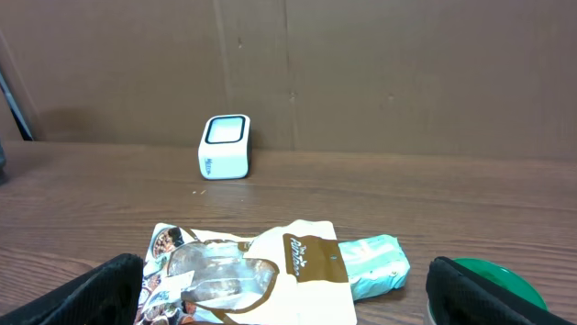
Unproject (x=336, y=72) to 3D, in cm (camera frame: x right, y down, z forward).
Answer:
(9.0, -16.9, 56.2)

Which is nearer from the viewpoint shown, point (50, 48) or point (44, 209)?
point (44, 209)

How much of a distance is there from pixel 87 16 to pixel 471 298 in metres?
0.848

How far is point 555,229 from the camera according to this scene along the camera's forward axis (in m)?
0.372

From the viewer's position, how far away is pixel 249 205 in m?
0.473

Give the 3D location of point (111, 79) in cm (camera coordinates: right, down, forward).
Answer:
(-43.1, -20.2, 71.5)

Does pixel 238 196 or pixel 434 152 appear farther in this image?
pixel 434 152

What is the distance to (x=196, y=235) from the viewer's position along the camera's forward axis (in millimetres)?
377

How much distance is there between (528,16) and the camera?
0.450m

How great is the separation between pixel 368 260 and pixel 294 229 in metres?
0.093

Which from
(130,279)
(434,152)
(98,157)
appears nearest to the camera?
(130,279)

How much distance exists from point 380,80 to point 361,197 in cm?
22.7

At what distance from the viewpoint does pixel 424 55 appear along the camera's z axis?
1.671 ft

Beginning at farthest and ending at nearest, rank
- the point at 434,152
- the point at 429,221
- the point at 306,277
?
1. the point at 434,152
2. the point at 429,221
3. the point at 306,277

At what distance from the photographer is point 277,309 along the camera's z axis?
267 mm

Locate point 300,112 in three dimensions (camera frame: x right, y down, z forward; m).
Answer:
(0.025, -0.104, 0.617)

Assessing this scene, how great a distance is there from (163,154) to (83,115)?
0.300 metres

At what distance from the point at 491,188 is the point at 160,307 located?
1.598 ft

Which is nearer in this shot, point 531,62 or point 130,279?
point 130,279

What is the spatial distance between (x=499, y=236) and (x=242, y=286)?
0.316m

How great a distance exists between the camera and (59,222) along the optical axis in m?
0.460

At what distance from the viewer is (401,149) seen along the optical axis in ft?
1.944

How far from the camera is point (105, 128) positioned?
792 mm
